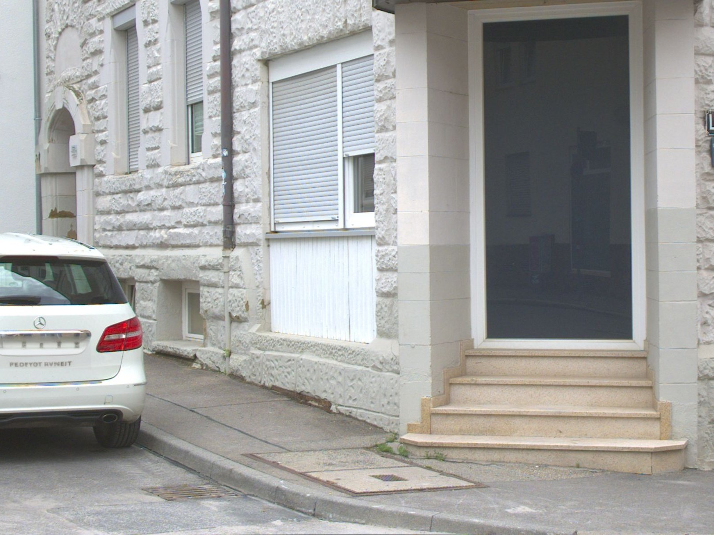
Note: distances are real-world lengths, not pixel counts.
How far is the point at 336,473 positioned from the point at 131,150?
898 cm

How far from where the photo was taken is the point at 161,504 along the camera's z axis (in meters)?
9.41

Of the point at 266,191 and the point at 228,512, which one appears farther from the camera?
the point at 266,191

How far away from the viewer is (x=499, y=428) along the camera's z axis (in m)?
10.4

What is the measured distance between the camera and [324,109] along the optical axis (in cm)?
1290

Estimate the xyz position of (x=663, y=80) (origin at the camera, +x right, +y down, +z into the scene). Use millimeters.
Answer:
(2069, -1258, 10318)

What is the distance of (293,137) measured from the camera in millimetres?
13471

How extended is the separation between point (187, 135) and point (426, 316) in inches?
244

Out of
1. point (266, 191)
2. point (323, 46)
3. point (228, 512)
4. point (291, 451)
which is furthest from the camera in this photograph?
point (266, 191)

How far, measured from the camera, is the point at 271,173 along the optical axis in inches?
538

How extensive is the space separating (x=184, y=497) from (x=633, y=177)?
3839 millimetres

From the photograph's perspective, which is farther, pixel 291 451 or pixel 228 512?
pixel 291 451

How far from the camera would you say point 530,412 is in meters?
10.6

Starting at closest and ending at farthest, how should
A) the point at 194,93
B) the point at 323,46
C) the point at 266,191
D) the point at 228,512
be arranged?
the point at 228,512, the point at 323,46, the point at 266,191, the point at 194,93

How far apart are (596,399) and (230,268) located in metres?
4.96

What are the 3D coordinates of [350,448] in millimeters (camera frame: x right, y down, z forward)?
(-44, 1272, 10825)

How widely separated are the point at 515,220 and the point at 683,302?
4.91 ft

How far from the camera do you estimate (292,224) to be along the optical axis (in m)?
13.5

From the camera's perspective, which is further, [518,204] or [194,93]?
[194,93]

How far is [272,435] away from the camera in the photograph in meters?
11.3

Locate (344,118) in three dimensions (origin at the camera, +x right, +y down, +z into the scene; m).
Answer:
(-0.10, -1.20, 12.39)

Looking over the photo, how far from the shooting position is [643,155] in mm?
10547

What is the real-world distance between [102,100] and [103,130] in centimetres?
38
